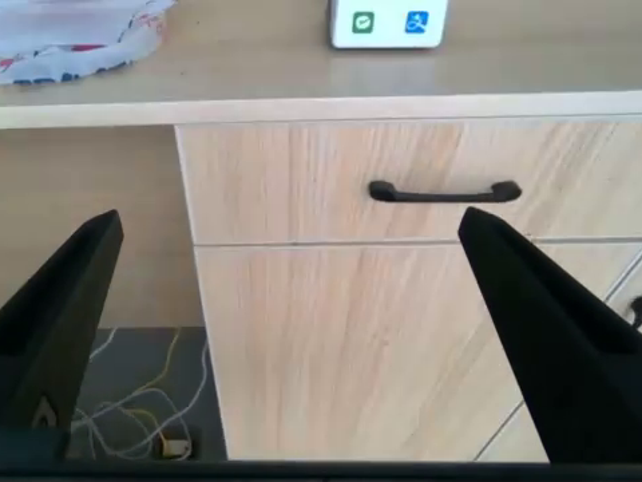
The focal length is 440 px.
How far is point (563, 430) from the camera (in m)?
0.082
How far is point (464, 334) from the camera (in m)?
0.566
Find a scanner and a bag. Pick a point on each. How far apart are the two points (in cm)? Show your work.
Scanner: pixel (389, 22), depth ≈ 37.4 cm
Bag: pixel (11, 39), depth ≈ 33.6 cm
Difference across the image ≈ 30.7 cm
Depth difference = 37.4 - 33.6 = 3.8 cm
Total distance = sqrt(difference across the image^2 + depth difference^2) = sqrt(30.7^2 + 3.8^2) = 30.9 cm
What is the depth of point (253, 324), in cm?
53.1
